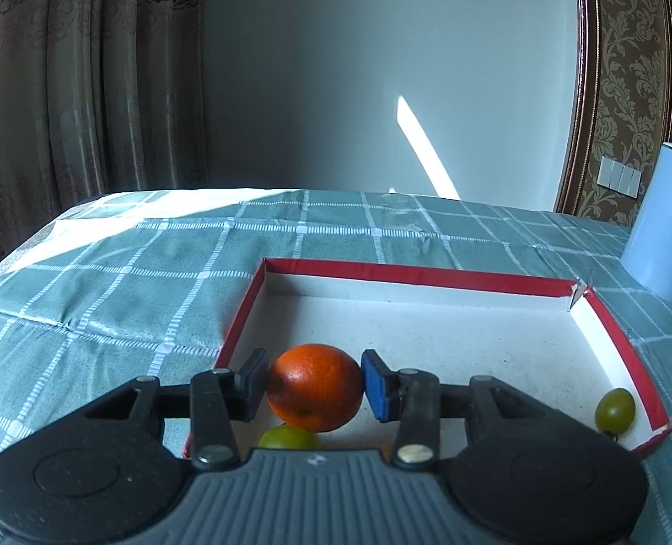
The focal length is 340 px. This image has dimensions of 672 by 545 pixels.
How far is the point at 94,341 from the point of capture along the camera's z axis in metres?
0.220

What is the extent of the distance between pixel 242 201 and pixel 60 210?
535 mm

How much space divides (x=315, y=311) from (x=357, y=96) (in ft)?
2.946

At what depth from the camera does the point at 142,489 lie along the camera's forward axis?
0.145ft

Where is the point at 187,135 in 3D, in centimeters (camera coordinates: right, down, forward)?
(-52.2, -49.0, 106.5)

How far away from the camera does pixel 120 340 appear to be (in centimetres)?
22.6

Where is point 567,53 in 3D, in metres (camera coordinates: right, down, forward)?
(0.705, -0.653, 0.682)

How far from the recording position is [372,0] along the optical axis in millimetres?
792

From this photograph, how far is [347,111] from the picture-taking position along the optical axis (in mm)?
989

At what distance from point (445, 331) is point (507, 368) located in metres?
0.061

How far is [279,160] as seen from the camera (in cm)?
111.6

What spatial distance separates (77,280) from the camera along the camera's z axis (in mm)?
283

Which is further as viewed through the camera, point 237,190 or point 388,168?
point 388,168

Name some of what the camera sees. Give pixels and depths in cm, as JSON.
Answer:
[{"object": "orange fruit", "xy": [314, 386], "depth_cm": 13.0}, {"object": "green fruit", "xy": [287, 437], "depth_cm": 14.6}]

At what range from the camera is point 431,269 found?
289mm

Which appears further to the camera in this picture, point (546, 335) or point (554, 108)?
point (554, 108)

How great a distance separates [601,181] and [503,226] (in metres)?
0.648
